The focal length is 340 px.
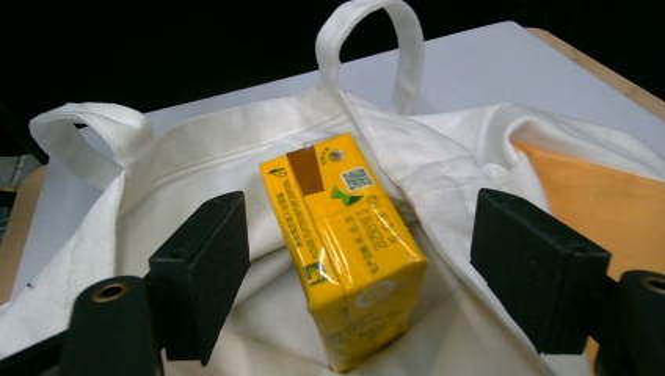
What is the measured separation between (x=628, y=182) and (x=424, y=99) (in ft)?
0.654

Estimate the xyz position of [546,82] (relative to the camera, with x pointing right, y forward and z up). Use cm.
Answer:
(20.3, 32.0, 10.0)

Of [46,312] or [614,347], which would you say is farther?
[46,312]

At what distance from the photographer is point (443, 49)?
370 millimetres

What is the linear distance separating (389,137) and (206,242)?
12.0 cm

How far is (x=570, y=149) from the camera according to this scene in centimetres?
14.6

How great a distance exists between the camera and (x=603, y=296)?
0.215ft

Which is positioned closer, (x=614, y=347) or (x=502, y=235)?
(x=614, y=347)

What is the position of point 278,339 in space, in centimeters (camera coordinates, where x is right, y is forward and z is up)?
(-3.0, 19.2, -8.6)

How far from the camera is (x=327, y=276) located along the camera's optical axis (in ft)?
0.341

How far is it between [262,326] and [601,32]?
57.94 inches

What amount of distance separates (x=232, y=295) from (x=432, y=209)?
0.277ft

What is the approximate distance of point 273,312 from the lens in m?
0.202

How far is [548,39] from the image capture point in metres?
0.389

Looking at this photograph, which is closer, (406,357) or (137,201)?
(406,357)

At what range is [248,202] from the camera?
195mm

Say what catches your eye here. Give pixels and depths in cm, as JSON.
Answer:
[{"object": "yellow juice carton", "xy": [345, 259], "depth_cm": 10.6}, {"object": "white tote bag", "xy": [236, 157], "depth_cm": 20.9}]

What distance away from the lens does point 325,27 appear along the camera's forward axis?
205 mm
